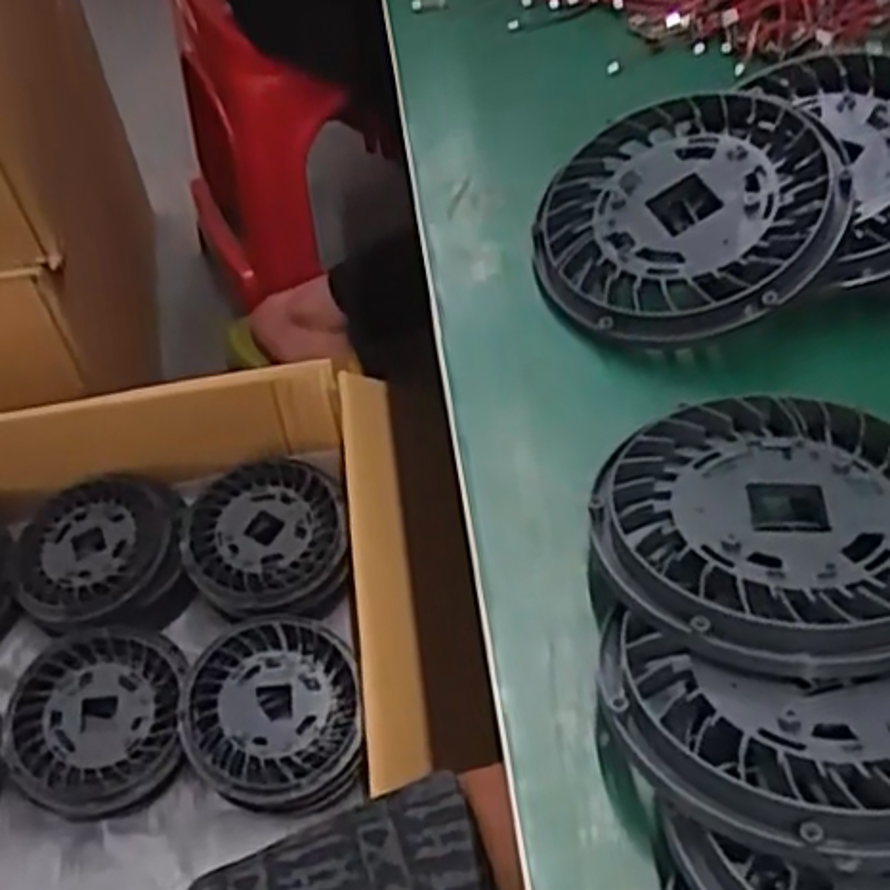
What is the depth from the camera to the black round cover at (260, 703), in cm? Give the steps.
Opposite edges: (273, 616), (273, 813)
True size across the view ~ 14.2 cm
Apparent size = 813 - 616 = 197 px
Focal length ~ 1090 px
Depth = focal length * true size / apparent size = 1090 * 14.2 / 197 = 78.6 cm
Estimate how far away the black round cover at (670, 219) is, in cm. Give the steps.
Opposite edges: (532, 223), (847, 223)
True size across the view ~ 13.9 cm
Apparent size = 847 - 532 = 315 px
Depth = focal length * true size / apparent size = 1090 * 13.9 / 315 = 48.1 cm
